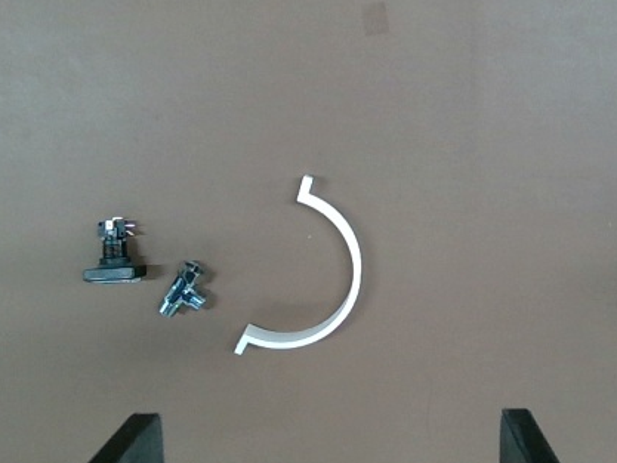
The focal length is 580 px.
nearest pick (the surface at <545, 8>, the surface at <5, 249>): surface at <545, 8>
nearest pick (the surface at <372, 67>, the surface at <122, 388>): surface at <372, 67>
nearest pick (the surface at <401, 55>, the surface at <40, 367>): surface at <401, 55>
camera depth of the surface at <154, 238> (inches): 23.7
spatial distance the surface at <154, 238> to the surface at <372, 67> (inches): 11.0
d(the surface at <122, 388>, the surface at <40, 367>) (inches): 3.4
dist the surface at <545, 8> to the surface at <5, 249> (inches): 23.3
